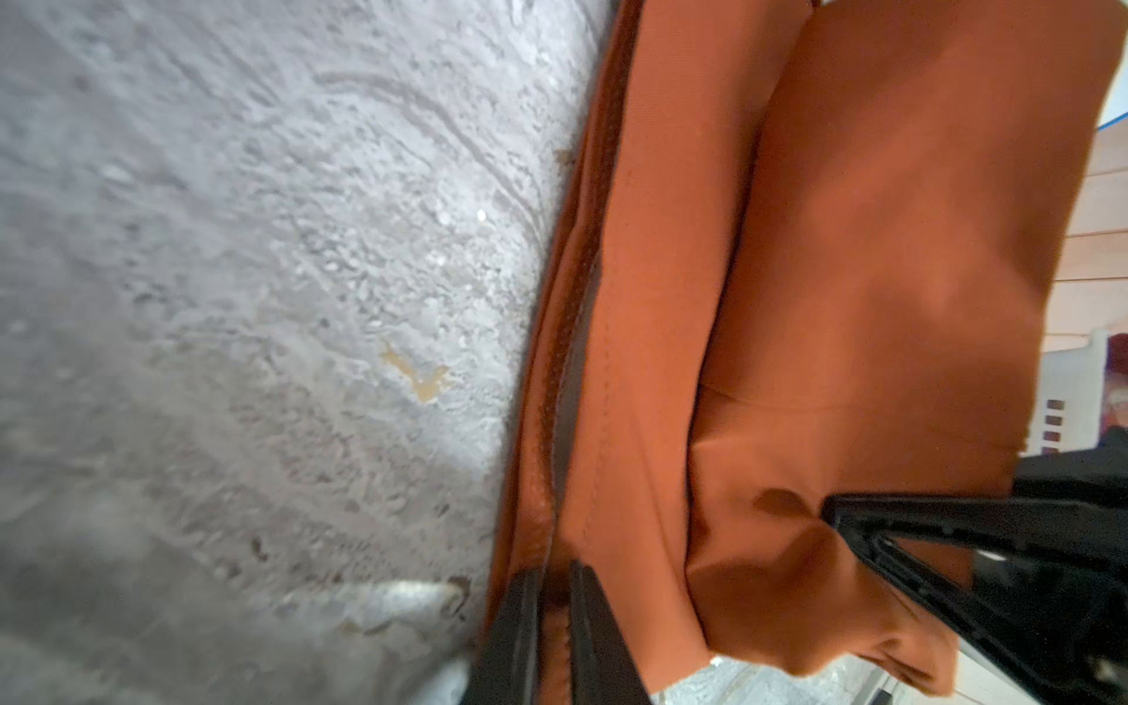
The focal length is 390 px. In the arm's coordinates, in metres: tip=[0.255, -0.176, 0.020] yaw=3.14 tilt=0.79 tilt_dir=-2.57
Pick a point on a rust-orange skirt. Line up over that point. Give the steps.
Rust-orange skirt: pixel (855, 245)
Where the gripper would land: (555, 581)
Offset right in the picture: about 0.073 m
Offset up in the picture: about 0.077 m
Picture right, in the arm's axes = (cos(yaw), sin(yaw)) = (cos(3.14), sin(3.14)) = (-1.000, 0.002)
Picture up, in the arm's axes = (-sin(yaw), cos(yaw)) = (-0.002, -1.000)
Move = offset right * picture right + offset up * picture up = 0.073 * (-1.000, 0.002) + 0.077 * (-0.002, -1.000) = (-0.073, -0.077) m
Target = tip + move = (0.255, -0.176) + (-0.073, -0.077) = (0.182, -0.253) m
Distance to move = sqrt((-0.073)^2 + (-0.077)^2) = 0.106 m
Already lined up (within 0.02 m)? 0.106 >= 0.02, so no
